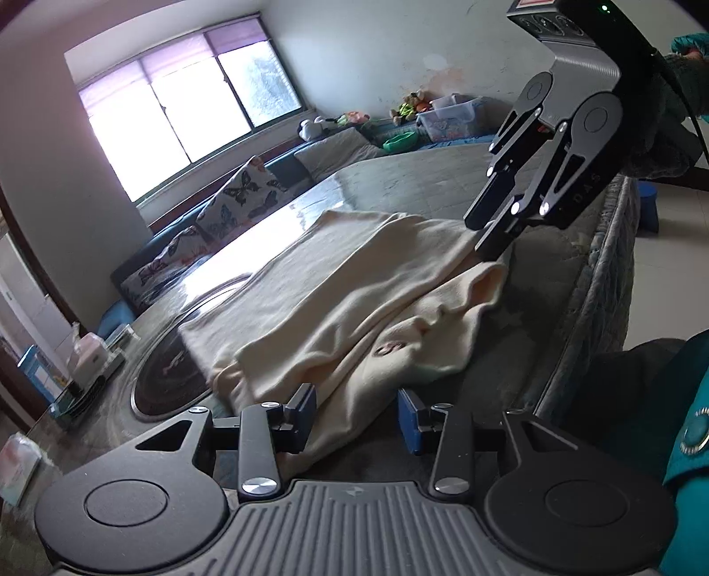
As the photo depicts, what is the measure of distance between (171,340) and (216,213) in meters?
1.739

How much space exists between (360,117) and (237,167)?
1130 millimetres

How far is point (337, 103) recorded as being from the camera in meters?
2.716

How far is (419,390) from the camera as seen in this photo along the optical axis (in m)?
0.175

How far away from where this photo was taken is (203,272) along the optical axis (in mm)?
595

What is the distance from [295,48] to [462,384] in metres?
3.555

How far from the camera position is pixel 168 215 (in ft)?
6.769

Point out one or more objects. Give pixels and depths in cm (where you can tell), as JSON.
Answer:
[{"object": "cream garment", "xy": [355, 288], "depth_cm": 26.4}, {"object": "teal sleeve", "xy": [691, 443]}]

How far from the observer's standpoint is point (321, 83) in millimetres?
2636

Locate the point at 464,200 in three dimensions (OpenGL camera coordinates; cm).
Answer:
(12.5, 13.0, -35.5)

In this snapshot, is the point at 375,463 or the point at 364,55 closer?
the point at 375,463

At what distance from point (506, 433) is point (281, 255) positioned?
401 mm

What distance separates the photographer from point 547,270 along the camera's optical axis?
0.205 metres

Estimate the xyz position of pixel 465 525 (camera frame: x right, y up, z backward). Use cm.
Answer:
(1.9, -3.7, -4.7)

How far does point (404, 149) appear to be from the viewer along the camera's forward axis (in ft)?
6.897

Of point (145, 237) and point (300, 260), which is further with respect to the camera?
point (145, 237)

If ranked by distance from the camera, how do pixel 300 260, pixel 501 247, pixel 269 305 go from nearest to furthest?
1. pixel 501 247
2. pixel 269 305
3. pixel 300 260

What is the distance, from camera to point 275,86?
2.752m
